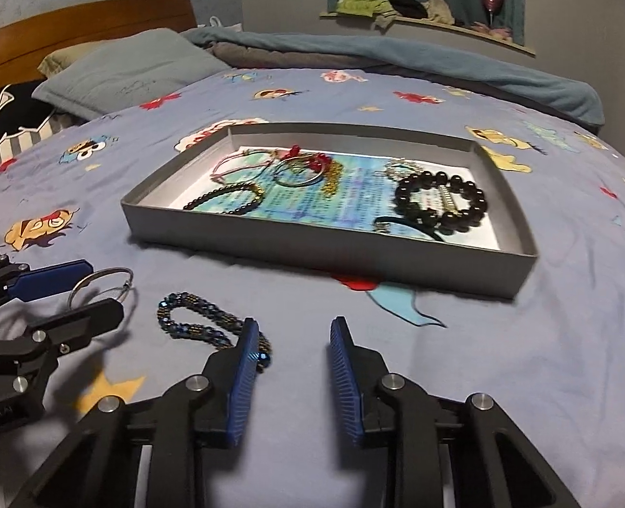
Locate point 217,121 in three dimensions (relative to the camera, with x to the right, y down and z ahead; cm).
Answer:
(-16.1, -23.2, 46.0)

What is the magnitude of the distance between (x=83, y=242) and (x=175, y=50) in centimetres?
108.2

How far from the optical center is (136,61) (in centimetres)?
71.3

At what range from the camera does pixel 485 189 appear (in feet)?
0.780

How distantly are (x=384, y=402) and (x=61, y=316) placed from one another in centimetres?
13.8

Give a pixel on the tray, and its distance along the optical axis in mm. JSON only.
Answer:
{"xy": [295, 239], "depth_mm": 169}

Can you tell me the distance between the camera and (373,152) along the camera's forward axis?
1.014 feet

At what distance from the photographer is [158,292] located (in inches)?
6.61

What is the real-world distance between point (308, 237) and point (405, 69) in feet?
3.452

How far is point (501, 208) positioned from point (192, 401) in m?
0.239

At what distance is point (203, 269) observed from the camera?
183mm

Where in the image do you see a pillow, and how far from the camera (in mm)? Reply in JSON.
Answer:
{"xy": [127, 74], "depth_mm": 656}

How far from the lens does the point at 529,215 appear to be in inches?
8.72

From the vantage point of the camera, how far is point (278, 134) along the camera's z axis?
32.6cm

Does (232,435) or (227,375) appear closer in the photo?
(232,435)

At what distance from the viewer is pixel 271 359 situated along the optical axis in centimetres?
13.1

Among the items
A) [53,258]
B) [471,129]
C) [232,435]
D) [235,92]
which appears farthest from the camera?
[235,92]

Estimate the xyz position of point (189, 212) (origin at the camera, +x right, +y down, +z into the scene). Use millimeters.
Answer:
(-78, -27, 178)

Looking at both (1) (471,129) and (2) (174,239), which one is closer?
(2) (174,239)
